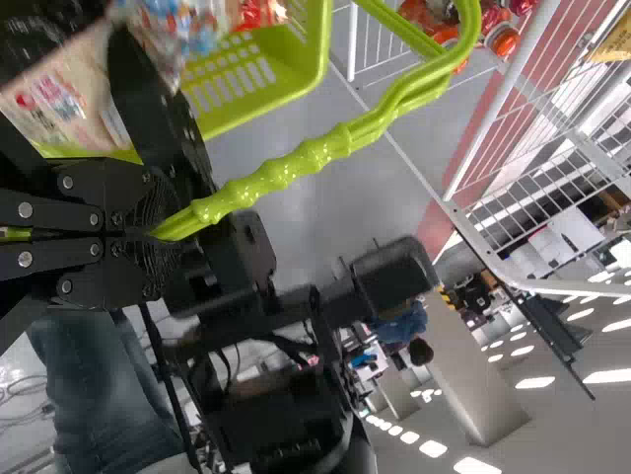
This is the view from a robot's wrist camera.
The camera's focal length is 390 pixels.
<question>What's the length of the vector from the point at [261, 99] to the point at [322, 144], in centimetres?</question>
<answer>25</answer>
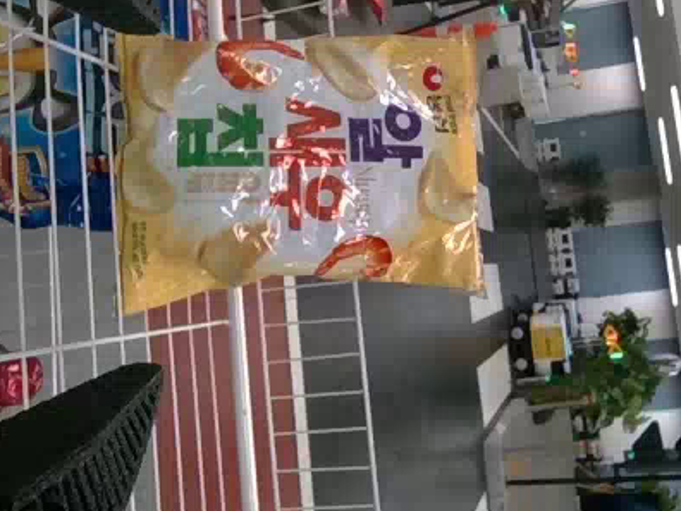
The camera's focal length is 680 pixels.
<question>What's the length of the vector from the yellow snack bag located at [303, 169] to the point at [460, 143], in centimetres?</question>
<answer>11</answer>
